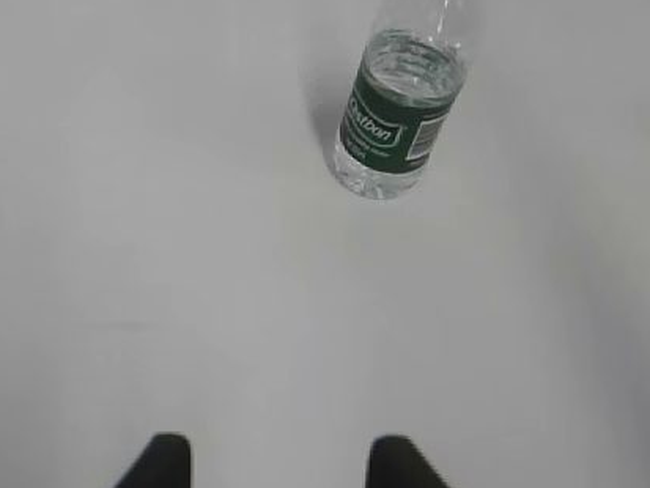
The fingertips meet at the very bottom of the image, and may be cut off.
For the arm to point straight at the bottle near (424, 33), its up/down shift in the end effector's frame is 4.1 centimetres up.
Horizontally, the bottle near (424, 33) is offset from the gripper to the right.
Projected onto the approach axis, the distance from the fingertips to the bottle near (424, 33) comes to 31.4 centimetres.
